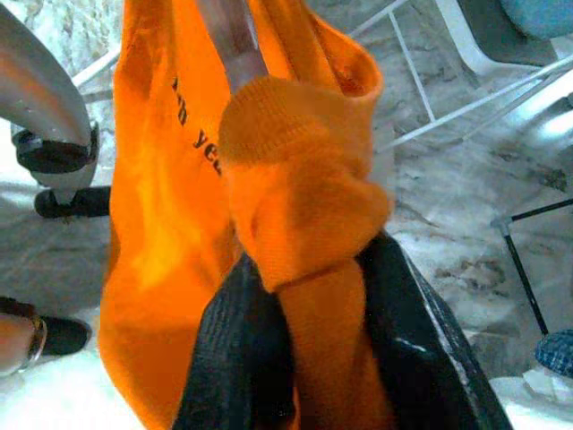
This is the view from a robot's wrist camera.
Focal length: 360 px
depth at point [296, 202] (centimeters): 6.2
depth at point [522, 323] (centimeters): 111.3
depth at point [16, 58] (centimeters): 34.0
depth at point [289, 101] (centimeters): 6.8
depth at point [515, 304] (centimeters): 112.6
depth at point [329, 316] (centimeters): 5.9
